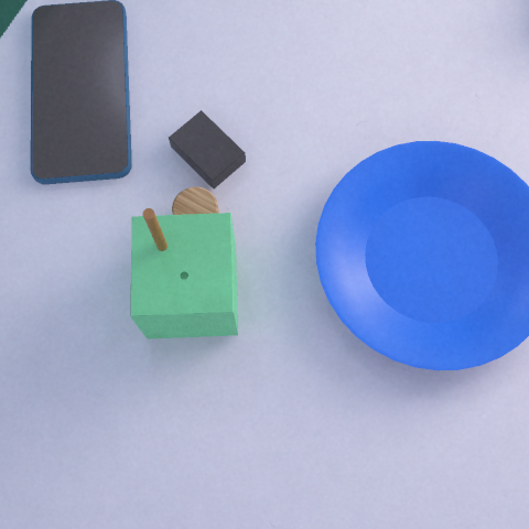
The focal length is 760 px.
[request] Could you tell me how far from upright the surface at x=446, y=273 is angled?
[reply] 90 deg
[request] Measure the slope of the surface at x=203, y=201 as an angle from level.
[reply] 0 deg
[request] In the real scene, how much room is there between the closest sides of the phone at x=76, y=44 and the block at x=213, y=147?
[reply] 3.1 centimetres
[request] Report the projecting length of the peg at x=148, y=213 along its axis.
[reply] 5.8 centimetres
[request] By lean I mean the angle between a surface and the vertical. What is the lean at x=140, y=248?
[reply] 90 deg
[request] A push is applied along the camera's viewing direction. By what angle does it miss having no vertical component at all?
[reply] 72 deg
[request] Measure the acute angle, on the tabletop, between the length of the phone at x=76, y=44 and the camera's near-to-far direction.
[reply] 3 deg
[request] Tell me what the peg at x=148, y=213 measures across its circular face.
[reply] 0.7 centimetres
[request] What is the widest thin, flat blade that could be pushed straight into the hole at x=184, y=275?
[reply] 0.5 centimetres
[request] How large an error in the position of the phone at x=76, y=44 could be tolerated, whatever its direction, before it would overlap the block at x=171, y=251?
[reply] 6.2 centimetres
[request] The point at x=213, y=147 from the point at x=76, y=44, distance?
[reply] 14.8 centimetres
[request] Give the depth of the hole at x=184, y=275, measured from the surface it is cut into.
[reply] 0.3 centimetres
